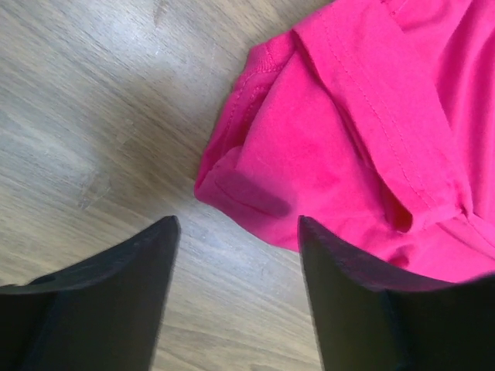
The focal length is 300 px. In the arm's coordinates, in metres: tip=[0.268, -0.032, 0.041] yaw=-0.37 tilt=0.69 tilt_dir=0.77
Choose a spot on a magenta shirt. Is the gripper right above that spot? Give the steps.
Magenta shirt: at (356, 125)
Spot straight below the gripper: (229, 213)
Offset right in the picture ≈ 0.071 m
Offset up in the picture ≈ 0.045 m
Picture right, in the arm's axes = (cos(yaw), sin(yaw)) = (cos(-0.37), sin(-0.37)) = (0.932, -0.362)
Picture up, in the arm's axes = (-sin(yaw), cos(yaw)) = (0.362, 0.932)
Move = offset right × picture right + offset up × picture up = 0.071 × (0.932, -0.362) + 0.045 × (0.362, 0.932) = (0.082, 0.016) m
Goal = tip + move = (0.268, -0.032) + (0.082, 0.016) = (0.350, -0.016) m
Distance to move = √(0.082² + 0.016²) = 0.084 m
Lined up (within 0.02 m)? 0.084 ≥ 0.02, so no
